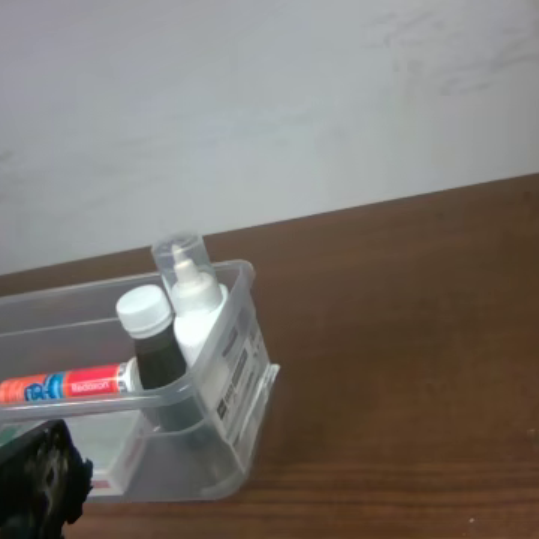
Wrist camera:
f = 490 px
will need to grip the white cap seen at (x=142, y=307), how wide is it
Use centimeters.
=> 2.9
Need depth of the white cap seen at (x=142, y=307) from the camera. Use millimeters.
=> 284
